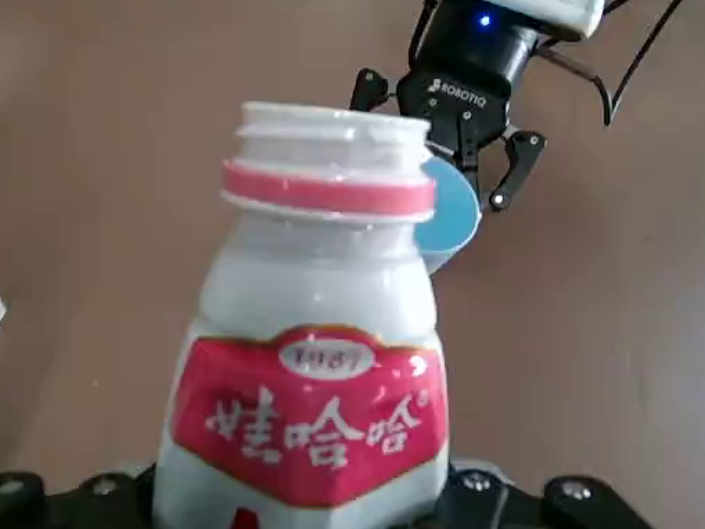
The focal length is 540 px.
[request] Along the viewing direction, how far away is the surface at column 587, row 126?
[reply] 0.535 m
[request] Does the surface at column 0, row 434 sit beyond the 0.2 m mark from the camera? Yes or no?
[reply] yes
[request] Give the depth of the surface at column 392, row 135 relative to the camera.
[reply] 0.087 m
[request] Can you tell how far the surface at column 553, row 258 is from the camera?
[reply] 0.439 m
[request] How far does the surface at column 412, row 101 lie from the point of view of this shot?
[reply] 0.384 m
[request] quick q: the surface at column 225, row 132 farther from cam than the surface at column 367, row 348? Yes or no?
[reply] yes
